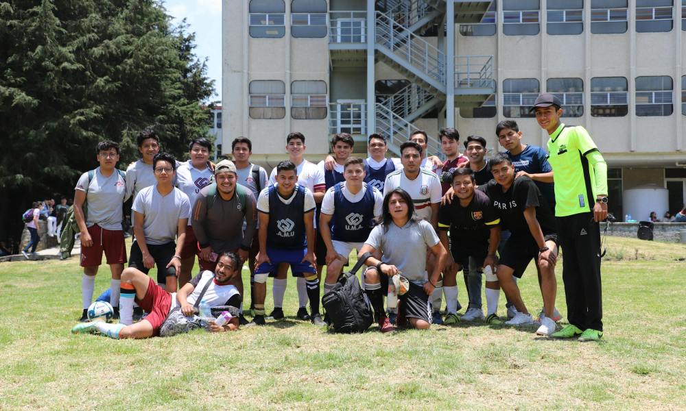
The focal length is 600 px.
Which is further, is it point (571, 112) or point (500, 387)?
point (571, 112)

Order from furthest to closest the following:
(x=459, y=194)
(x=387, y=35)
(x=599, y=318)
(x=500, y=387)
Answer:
(x=387, y=35), (x=459, y=194), (x=599, y=318), (x=500, y=387)

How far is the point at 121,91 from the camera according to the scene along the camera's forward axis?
1048 inches

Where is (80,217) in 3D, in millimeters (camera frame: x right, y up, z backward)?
(-3327, -152, -7617)

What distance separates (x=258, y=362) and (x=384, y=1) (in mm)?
23777

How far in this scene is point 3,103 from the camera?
905 inches

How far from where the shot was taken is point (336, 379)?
4648 mm

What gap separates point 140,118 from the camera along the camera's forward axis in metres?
26.8

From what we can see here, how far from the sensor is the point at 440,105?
25891 mm

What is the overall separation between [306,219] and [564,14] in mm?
23350

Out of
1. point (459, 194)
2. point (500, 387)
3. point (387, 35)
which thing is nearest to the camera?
point (500, 387)

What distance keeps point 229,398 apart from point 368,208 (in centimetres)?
347

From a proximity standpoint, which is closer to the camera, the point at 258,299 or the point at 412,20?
the point at 258,299

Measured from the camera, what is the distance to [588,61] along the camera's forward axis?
26266 millimetres

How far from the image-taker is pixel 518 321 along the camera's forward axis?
7008 millimetres

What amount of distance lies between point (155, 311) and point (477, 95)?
805 inches

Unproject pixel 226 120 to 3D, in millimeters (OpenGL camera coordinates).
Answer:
(-5017, 3656, -25922)

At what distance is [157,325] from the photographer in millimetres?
6449

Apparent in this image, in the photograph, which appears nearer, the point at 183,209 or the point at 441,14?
the point at 183,209

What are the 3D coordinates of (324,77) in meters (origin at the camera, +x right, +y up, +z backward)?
(-0.81, 5.51, -25.89)

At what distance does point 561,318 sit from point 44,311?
715cm

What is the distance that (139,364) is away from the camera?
5160 millimetres

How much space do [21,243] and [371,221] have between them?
18159 millimetres
